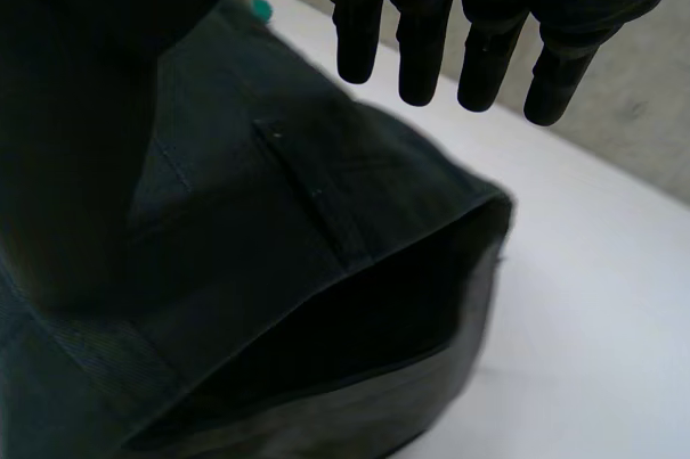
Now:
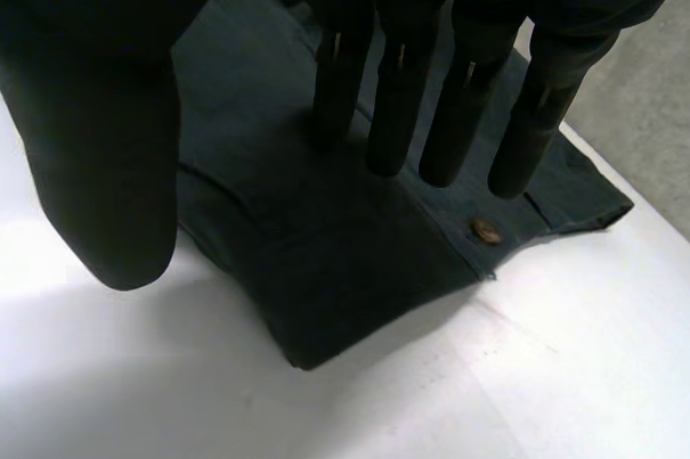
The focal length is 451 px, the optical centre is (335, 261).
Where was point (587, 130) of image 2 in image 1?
[510, 101]
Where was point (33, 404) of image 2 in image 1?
out of view
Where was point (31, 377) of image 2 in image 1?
out of view
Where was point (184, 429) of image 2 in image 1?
out of view
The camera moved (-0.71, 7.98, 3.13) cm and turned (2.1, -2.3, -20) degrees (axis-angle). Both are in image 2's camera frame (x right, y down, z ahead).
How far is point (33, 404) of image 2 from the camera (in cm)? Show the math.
In image 1: out of view, so can't triangulate
Depth by eye ~ 22.0 cm
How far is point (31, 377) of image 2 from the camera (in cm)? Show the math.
In image 1: out of view, so can't triangulate
Depth by eye ~ 22.5 cm
